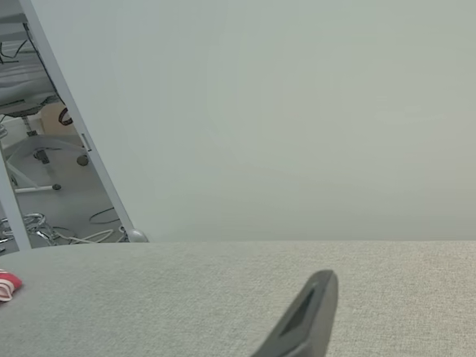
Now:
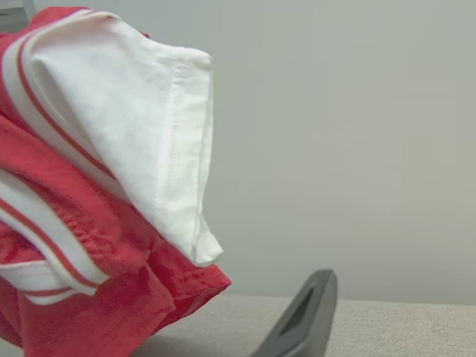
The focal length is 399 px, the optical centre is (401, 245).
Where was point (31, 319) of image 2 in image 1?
moved
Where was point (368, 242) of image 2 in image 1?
[361, 190]
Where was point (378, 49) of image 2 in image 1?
out of view
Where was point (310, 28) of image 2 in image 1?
out of view
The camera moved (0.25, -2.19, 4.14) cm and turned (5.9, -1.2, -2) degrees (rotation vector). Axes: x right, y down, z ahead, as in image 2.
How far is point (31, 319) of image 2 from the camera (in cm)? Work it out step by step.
Same point in image 1: it moved, so can't triangulate
Depth by eye ≈ 20.7 cm
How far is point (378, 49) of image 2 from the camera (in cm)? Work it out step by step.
Same point in image 1: out of view, so can't triangulate
Depth by eye ≈ 52.6 cm
